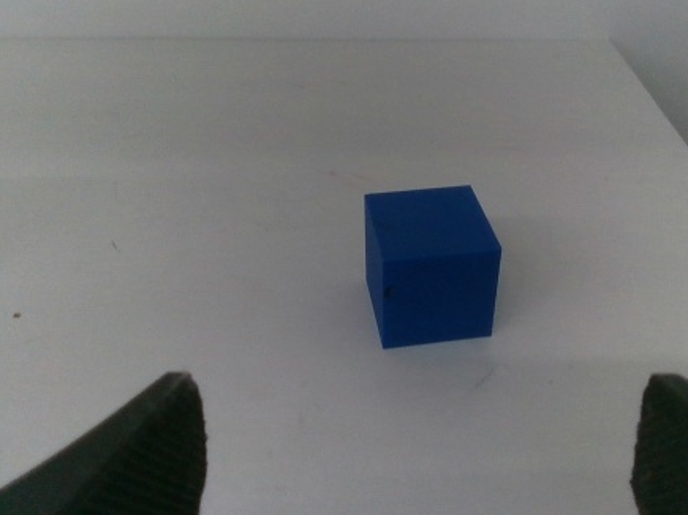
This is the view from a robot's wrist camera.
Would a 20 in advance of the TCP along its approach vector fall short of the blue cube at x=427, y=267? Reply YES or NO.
NO

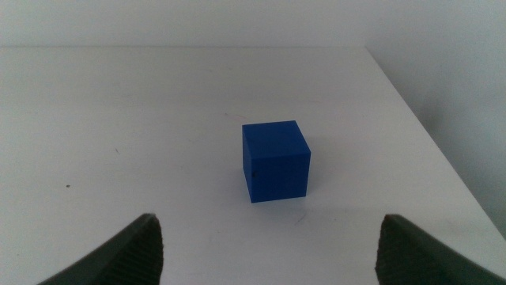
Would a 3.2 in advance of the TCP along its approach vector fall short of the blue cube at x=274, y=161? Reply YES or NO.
YES

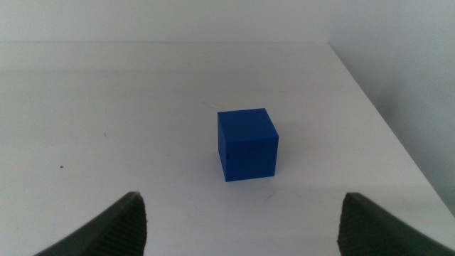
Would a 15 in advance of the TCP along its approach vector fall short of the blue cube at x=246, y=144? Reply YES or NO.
NO

